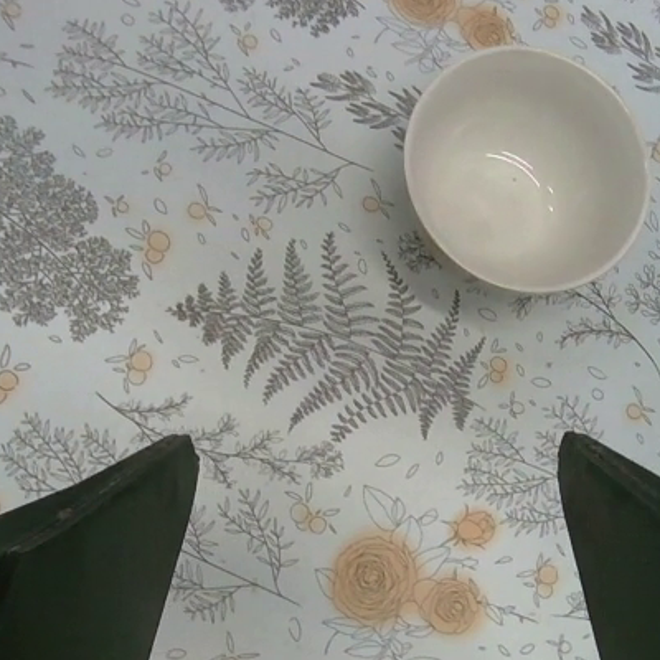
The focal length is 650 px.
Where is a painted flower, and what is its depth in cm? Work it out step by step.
Position in the image: (372, 566)
Edge pixels: (370, 623), (377, 537)
Size in the image = √((377 − 370)² + (623 − 537)²) = 86 px
Actual size ≈ 4.0 cm
Depth = focal length × actual size ÷ size in the image = 650 × 4.0 ÷ 86 = 30.2 cm
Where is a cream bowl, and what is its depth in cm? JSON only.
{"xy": [525, 165], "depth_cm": 35.0}
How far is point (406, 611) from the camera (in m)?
0.313
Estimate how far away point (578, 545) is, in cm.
13.5
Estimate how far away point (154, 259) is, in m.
0.315
